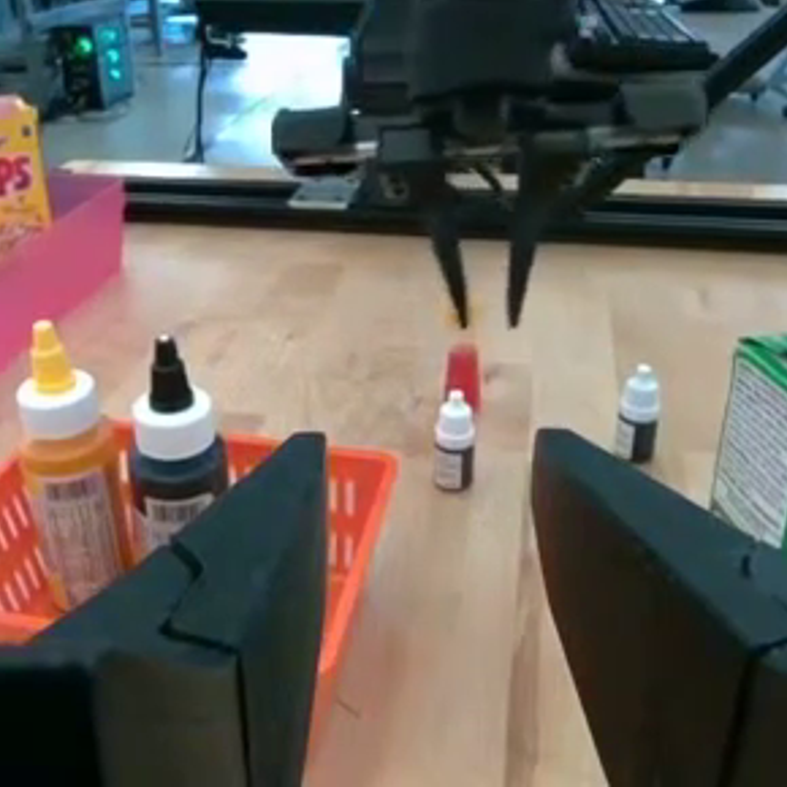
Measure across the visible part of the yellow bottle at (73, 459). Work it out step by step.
Actual span ≈ 3.2 cm
Edges: (23, 472), (112, 449)
Span in the image = √((112 − 23)² + (472 − 449)²) = 92 px
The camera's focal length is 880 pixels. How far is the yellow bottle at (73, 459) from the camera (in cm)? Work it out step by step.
Depth = focal length × actual span ÷ span in the image = 880 × 3.2 ÷ 92 = 30.6 cm
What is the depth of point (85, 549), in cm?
32.7
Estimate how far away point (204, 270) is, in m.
0.665
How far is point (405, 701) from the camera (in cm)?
30.5
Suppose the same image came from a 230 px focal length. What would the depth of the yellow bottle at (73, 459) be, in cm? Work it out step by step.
Depth = focal length × actual span ÷ span in the image = 230 × 3.2 ÷ 92 = 8.0 cm
